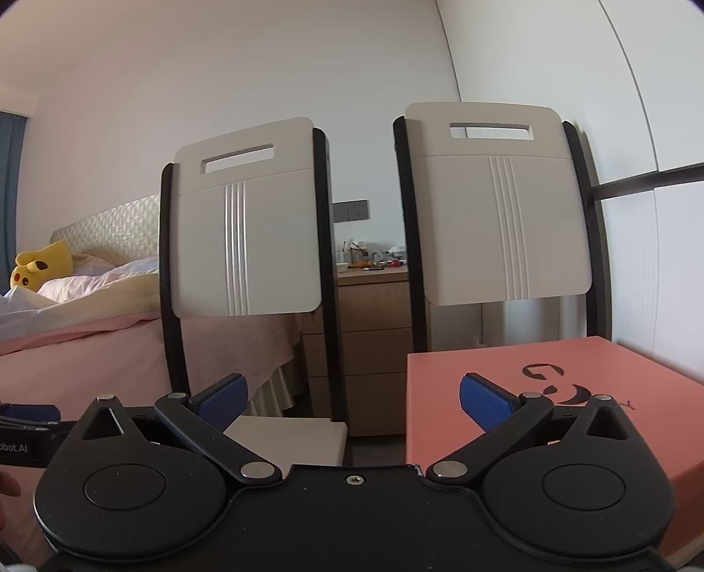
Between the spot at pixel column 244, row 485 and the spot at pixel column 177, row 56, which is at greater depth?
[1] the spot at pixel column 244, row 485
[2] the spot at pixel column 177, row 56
2
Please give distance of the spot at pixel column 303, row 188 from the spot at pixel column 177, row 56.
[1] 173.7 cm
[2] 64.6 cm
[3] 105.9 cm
1
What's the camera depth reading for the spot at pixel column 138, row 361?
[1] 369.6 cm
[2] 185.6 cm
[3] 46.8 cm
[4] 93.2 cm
3
